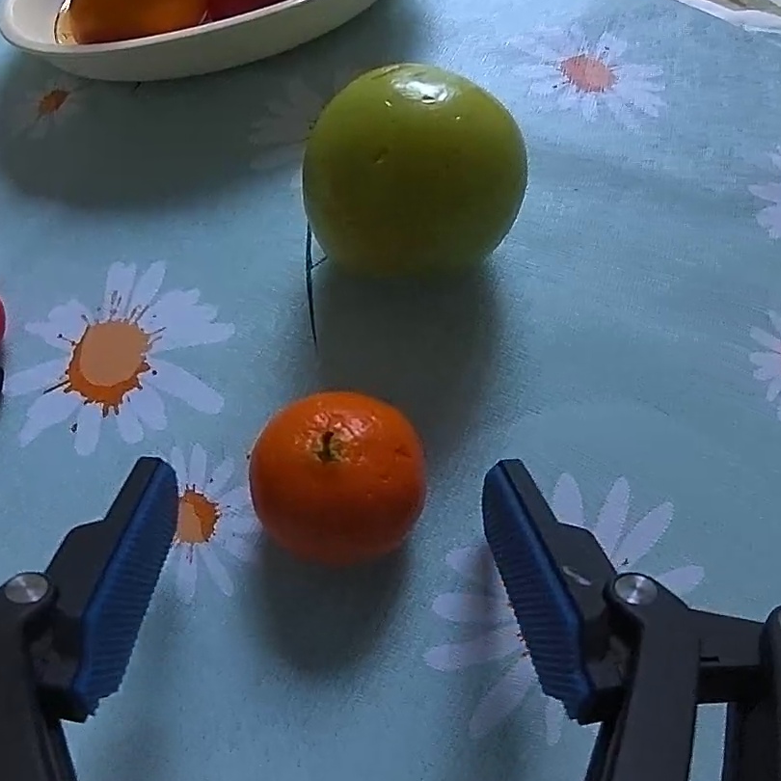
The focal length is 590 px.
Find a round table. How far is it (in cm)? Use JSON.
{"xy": [660, 338], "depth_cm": 14.0}
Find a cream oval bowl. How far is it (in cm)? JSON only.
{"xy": [324, 14], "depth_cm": 18.3}
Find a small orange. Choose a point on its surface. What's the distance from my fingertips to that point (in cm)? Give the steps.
Where the fingertips would meet: at (331, 485), depth ≈ 12.9 cm
Small orange: at (339, 479), depth ≈ 10.5 cm
Forward = object depth − fingertip depth = 10.5 − 12.9 = -2.4 cm
Right of the fingertips ≈ 0.1 cm
Down from the fingertips ≈ -0.8 cm
Distance = √(forward² + right² + down²) = √((-2.4)² + 0.1² + (-0.8)²) = 2.5 cm
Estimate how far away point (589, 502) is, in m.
0.123
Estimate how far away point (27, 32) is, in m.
0.207
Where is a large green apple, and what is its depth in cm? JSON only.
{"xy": [415, 171], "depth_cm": 11.9}
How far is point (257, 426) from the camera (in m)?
0.142
